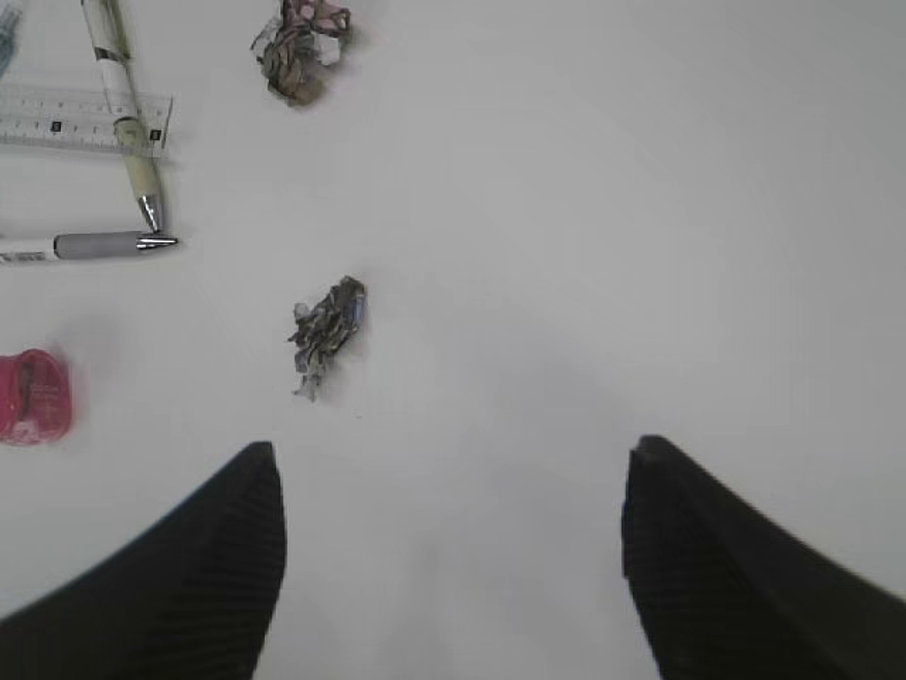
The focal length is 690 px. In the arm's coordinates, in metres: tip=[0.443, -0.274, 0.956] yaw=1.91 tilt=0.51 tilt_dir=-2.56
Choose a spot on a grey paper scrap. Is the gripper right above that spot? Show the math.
Grey paper scrap: pixel (326, 327)
Where the gripper would land: (497, 400)
Offset right in the picture ≈ -0.073 m
Offset up in the picture ≈ 0.032 m
Picture right, in the arm's axes = (cos(yaw), sin(yaw)) = (cos(1.91), sin(1.91)) = (-0.333, 0.943)
Picture up, in the arm's axes = (-sin(yaw), cos(yaw)) = (-0.943, -0.333)
Move = offset right × picture right + offset up × picture up = -0.073 × (-0.333, 0.943) + 0.032 × (-0.943, -0.333) = (-0.006, -0.079) m
Target = tip + move = (0.443, -0.274) + (-0.006, -0.079) = (0.437, -0.353) m
Distance to move = √((-0.006)² + (-0.079)²) = 0.079 m
Lined up (within 0.02 m)? 0.079 ≥ 0.02, so no
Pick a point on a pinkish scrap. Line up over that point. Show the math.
Pinkish scrap: pixel (299, 48)
Where the gripper would land: (497, 400)
Offset right in the picture ≈ -0.086 m
Offset up in the picture ≈ 0.158 m
Picture right, in the arm's axes = (cos(yaw), sin(yaw)) = (cos(1.91), sin(1.91)) = (-0.333, 0.943)
Picture up, in the arm's axes = (-sin(yaw), cos(yaw)) = (-0.943, -0.333)
Move = offset right × picture right + offset up × picture up = -0.086 × (-0.333, 0.943) + 0.158 × (-0.943, -0.333) = (-0.120, -0.134) m
Target = tip + move = (0.443, -0.274) + (-0.120, -0.134) = (0.323, -0.408) m
Distance to move = √((-0.120)² + (-0.134)²) = 0.180 m
Lined up already (within 0.02 m)? 0.180 ≥ 0.02, so no
